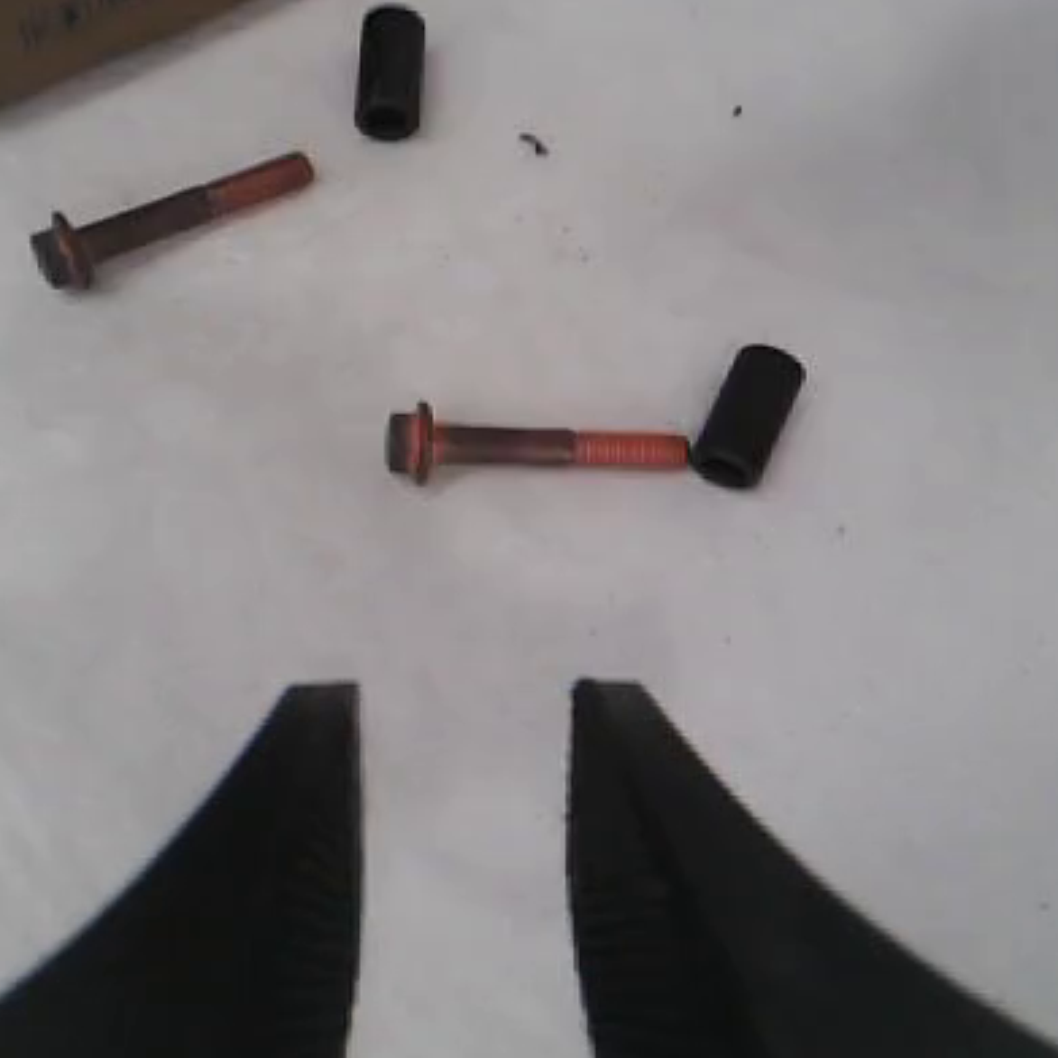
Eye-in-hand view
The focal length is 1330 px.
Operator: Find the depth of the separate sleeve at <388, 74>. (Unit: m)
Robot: Close to 0.350 m.
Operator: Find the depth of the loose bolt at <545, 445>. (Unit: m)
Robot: Close to 0.316 m.
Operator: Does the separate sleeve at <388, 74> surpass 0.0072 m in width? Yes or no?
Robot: Yes
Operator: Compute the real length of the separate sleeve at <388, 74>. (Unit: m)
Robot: Roughly 0.038 m at its longest.
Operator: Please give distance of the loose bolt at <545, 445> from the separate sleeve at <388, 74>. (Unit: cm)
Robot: Estimated: 10.9 cm.
